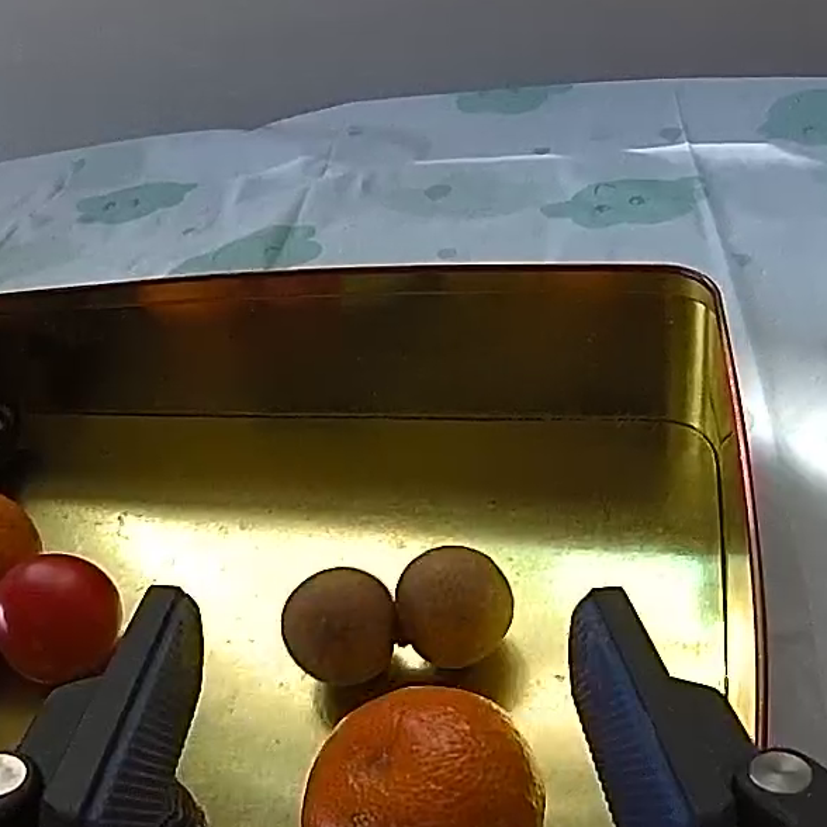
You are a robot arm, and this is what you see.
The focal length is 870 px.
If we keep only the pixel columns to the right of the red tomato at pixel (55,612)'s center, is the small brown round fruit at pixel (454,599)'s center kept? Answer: yes
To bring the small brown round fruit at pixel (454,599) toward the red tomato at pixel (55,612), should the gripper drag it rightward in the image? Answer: no
